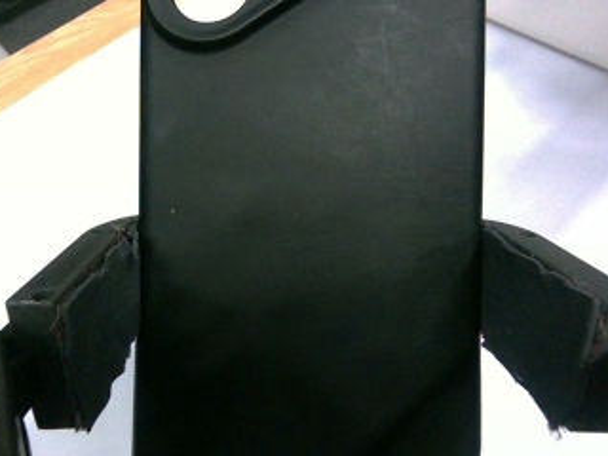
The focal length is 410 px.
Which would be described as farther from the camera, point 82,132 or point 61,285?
point 82,132

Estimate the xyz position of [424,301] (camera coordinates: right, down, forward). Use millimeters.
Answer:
(25, 15, 88)

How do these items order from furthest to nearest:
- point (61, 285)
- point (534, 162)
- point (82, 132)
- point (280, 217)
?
point (82, 132), point (534, 162), point (280, 217), point (61, 285)

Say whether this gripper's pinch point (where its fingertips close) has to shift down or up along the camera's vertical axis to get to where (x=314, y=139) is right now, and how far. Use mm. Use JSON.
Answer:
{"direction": "up", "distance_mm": 25}

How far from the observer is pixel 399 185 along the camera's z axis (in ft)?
0.278

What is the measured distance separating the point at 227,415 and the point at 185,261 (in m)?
0.033

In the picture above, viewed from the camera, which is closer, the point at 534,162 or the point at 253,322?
the point at 253,322

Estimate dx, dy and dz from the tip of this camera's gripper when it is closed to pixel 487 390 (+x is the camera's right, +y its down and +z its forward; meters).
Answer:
(0.086, 0.068, 0.086)

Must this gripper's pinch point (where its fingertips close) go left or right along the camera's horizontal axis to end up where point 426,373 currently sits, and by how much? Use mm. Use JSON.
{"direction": "right", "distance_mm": 26}

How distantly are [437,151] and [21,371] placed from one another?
0.084 m

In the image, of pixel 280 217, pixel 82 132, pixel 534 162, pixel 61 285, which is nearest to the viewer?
pixel 61 285

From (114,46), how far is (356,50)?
328 millimetres

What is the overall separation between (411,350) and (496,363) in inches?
5.54

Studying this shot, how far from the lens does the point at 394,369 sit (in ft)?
0.291

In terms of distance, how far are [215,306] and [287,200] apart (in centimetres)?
2.6

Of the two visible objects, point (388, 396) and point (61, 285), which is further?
point (388, 396)

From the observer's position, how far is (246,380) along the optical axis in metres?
0.085

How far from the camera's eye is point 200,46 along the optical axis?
0.259 feet

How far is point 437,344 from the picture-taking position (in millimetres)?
88

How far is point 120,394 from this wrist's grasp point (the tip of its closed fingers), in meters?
0.144

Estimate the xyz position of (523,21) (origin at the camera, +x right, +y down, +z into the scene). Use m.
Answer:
(0.158, -0.149, 0.311)

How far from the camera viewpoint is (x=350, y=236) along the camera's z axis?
0.085 metres

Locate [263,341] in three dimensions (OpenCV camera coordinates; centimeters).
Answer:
(-0.9, 2.3, 8.5)

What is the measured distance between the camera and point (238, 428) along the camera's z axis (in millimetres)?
85

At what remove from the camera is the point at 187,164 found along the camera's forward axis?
0.266 feet

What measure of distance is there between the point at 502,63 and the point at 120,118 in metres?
0.281

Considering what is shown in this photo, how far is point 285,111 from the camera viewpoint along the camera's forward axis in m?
0.082
